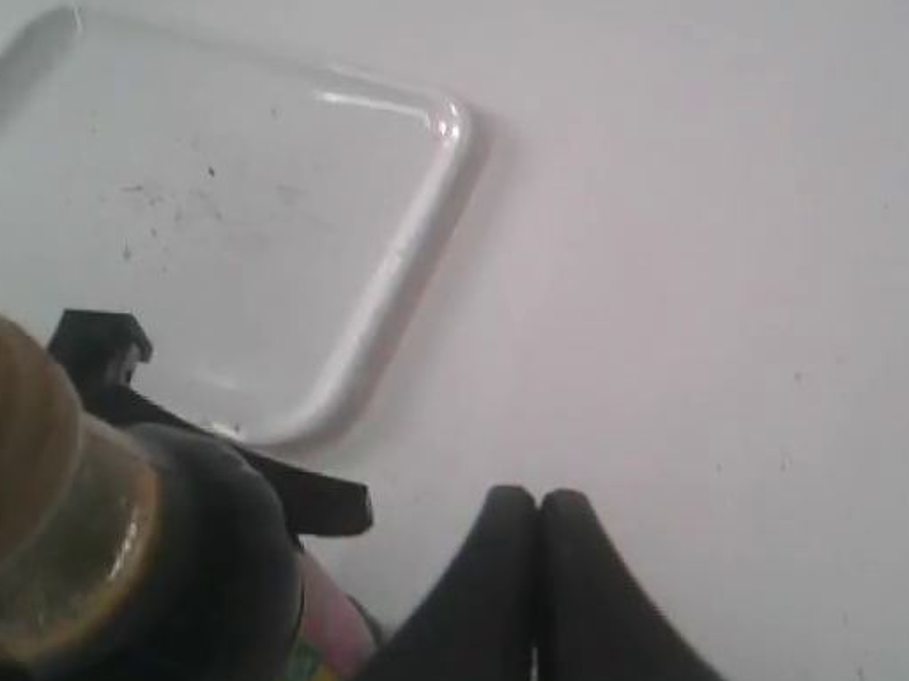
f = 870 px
In this image, the depth of the white tray at 400,257 is roughly 386mm.
The gripper's vertical error to the bottle at 135,630, expressed in its own frame, is 26mm down.
The lateral shift required before the jaws line up with the white tray at 400,257 is 57mm to the left.
The TCP must translate sideways to align with the bottle at 135,630, by 66mm to the left.
